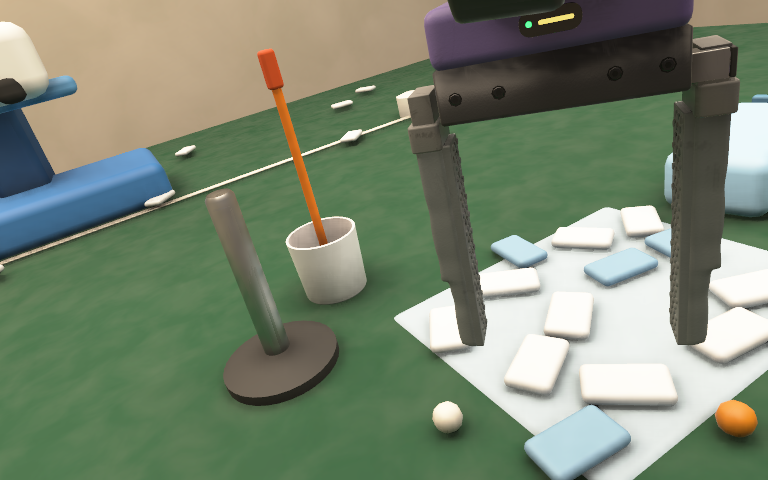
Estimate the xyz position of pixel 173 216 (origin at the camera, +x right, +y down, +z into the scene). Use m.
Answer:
(-0.328, -0.037, 0.810)

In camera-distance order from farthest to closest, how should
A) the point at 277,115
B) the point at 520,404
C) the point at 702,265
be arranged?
the point at 277,115 → the point at 520,404 → the point at 702,265

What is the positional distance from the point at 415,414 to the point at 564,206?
309 mm

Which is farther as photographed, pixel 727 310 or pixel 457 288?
pixel 727 310

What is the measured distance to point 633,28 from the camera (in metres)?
0.16

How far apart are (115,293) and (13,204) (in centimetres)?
36.6

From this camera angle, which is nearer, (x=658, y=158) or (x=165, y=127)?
(x=658, y=158)

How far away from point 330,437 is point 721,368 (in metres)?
0.24

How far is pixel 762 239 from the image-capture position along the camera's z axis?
41.3 cm

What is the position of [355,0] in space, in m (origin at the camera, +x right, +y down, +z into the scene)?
(-0.110, -0.928, 2.015)

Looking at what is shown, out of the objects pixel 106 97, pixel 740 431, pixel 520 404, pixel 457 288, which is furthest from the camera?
pixel 106 97

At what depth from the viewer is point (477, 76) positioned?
0.18m

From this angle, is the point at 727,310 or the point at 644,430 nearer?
the point at 644,430

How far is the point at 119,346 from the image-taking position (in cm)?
48.6

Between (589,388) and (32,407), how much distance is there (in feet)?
1.42

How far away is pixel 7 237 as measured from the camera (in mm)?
787

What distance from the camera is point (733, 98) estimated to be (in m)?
0.17

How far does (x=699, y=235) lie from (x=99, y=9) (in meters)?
1.90

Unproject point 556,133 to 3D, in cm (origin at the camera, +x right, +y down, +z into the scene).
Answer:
(25.2, -15.6, 75.9)

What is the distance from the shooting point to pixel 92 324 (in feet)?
1.77

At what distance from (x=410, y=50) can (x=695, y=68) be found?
2152 mm

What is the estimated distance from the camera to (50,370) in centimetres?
47.5

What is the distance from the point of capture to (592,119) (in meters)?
0.78
